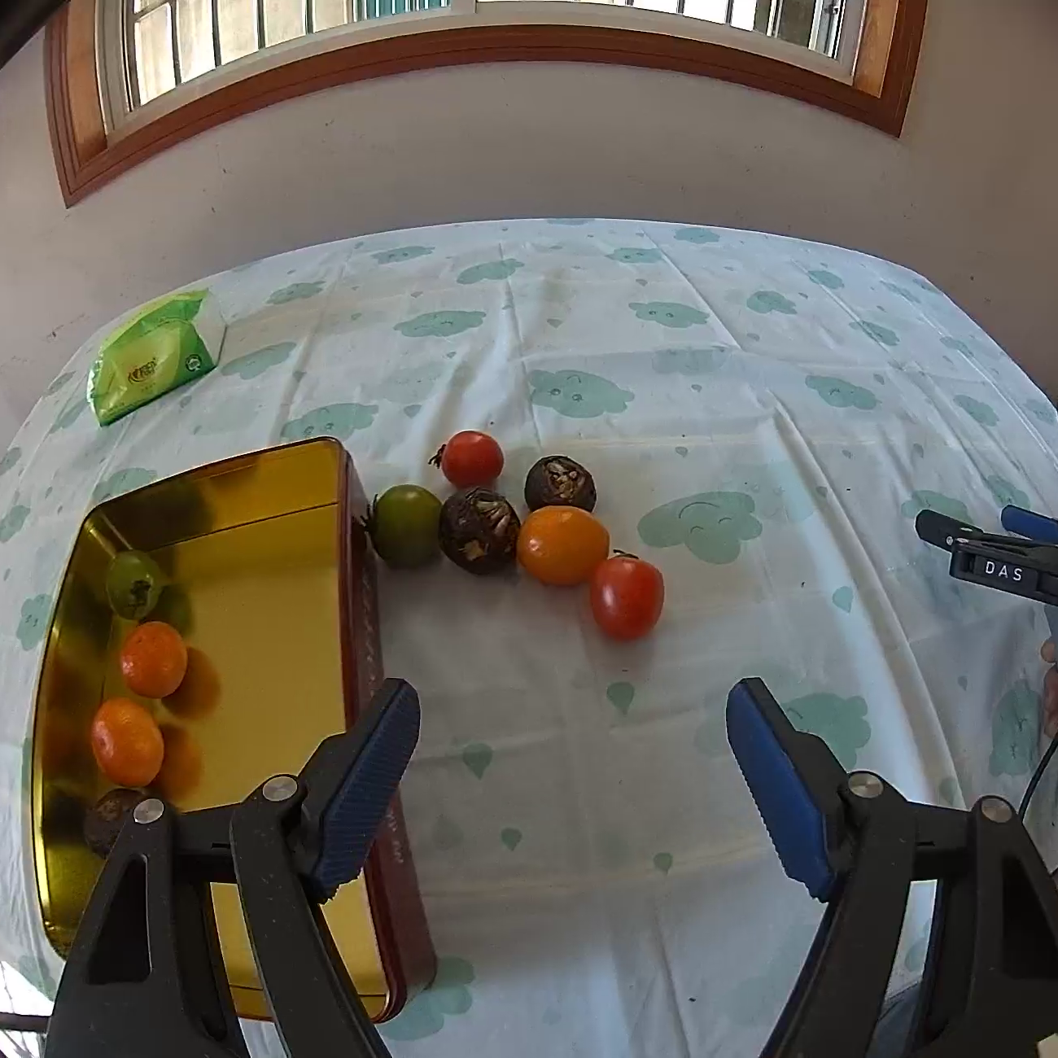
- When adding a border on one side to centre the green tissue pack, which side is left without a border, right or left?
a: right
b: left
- a: right
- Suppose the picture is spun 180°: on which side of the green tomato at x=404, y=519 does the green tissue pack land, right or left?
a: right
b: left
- a: right
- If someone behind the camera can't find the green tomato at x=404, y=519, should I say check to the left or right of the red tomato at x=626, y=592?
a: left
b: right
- a: left
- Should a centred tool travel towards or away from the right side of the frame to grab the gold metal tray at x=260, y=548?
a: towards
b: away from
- b: away from
